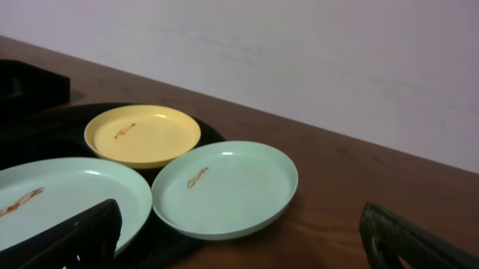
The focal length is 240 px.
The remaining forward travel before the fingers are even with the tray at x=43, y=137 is 10.7 inches.
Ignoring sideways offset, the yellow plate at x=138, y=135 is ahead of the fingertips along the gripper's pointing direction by 12.3 inches.
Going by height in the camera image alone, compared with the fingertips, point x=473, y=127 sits higher.
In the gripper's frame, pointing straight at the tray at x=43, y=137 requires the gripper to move down.
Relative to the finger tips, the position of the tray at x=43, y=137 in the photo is higher.
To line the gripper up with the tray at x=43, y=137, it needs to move 12.2 inches left.
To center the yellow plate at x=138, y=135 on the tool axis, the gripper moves 6.9 inches left and 4.3 inches down.
